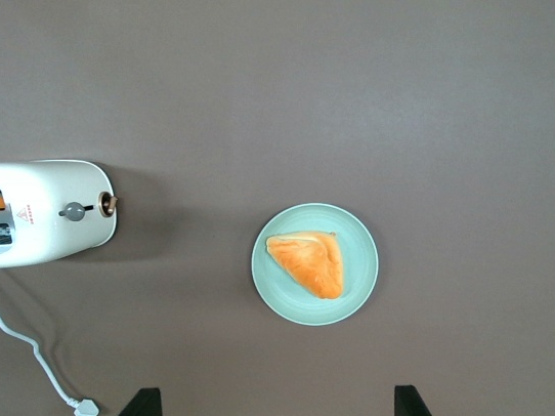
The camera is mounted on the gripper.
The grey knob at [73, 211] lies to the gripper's left.
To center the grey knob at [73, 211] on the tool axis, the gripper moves 0.282 meters left and 0.054 meters up.
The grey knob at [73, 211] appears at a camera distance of 0.486 meters.
